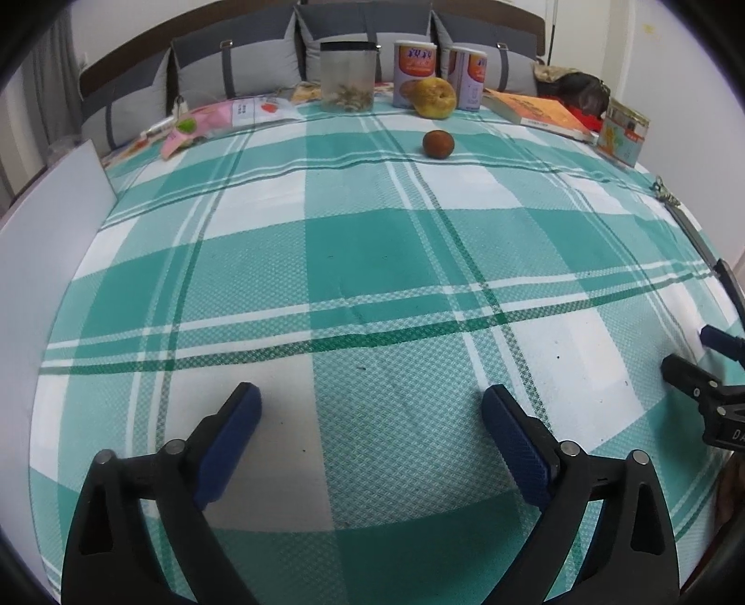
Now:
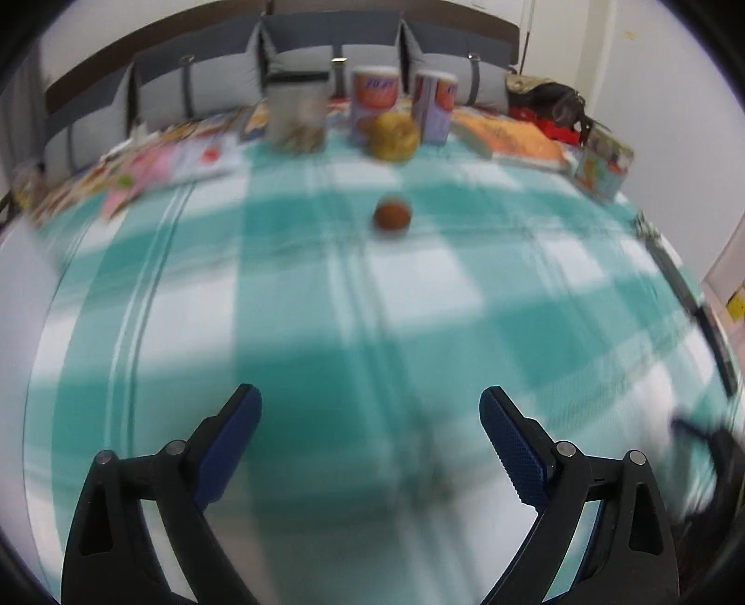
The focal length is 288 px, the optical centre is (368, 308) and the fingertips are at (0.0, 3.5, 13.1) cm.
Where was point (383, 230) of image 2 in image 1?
[431, 155]
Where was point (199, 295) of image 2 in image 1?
[269, 193]
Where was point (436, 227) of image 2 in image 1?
[475, 159]
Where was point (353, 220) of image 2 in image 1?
[405, 147]
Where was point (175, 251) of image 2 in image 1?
[241, 168]
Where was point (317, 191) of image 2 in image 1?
[372, 128]
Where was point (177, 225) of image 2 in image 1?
[242, 151]
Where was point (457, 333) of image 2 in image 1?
[500, 216]
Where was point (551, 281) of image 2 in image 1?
[578, 202]
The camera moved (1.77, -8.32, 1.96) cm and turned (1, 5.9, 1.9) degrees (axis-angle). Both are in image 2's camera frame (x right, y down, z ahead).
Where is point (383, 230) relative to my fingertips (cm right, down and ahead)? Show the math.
Match in image 1: (431, 155)
Lens distortion: too large to triangulate
Estimated depth ≈ 23.7 cm
Right of the camera = (x - centre x) · depth / focal length = (383 - 368) · 23.7 / 288 = 1.2 cm
Down from the camera = (y - centre y) · depth / focal length = (230 - 308) · 23.7 / 288 = -6.4 cm
Offset = (right, down, depth) - fingertips = (1.2, -6.4, 23.7) - (0.0, 3.5, 13.1) = (1.2, -9.9, 10.6) cm
Is that point where the fingertips would close? no
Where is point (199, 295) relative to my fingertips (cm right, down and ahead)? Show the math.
Match in image 1: (269, 193)
Lens distortion: too large to triangulate
Estimated depth ≈ 18.7 cm
Right of the camera ≈ -12.5 cm
Down from the camera ≈ -0.9 cm
Offset = (right, down, depth) - fingertips = (-12.5, -0.9, 18.7) - (0.0, 3.5, 13.1) = (-12.5, -4.4, 5.6) cm
Is that point where the fingertips would close? no
